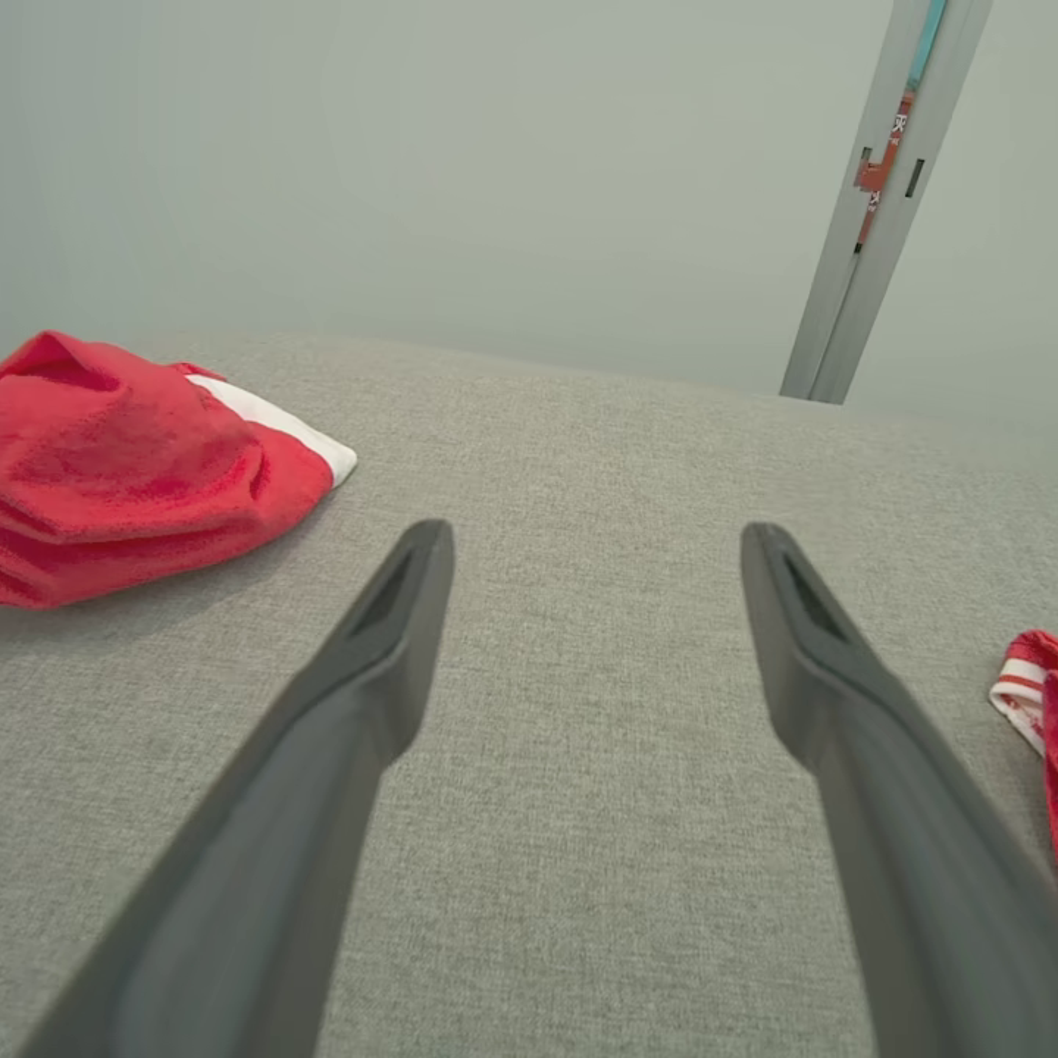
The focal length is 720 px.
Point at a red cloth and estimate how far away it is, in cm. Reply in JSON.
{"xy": [50, 482], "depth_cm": 20.9}
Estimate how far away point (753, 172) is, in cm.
67.8
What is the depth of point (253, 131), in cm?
69.0
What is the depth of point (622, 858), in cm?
20.1
